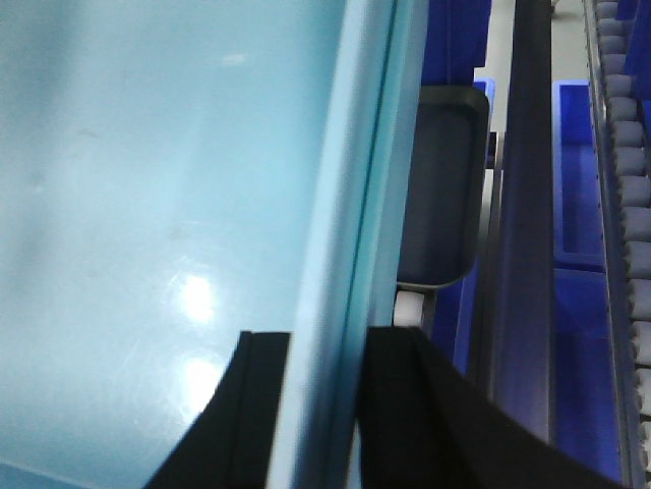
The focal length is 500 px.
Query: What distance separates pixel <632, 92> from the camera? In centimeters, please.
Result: 49.9
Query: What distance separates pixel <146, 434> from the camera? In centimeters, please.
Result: 18.1
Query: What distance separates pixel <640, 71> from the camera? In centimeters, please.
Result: 47.8
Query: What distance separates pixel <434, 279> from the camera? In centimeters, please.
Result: 41.1
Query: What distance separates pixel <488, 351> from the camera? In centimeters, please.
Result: 32.5
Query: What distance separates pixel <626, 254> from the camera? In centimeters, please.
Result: 40.0
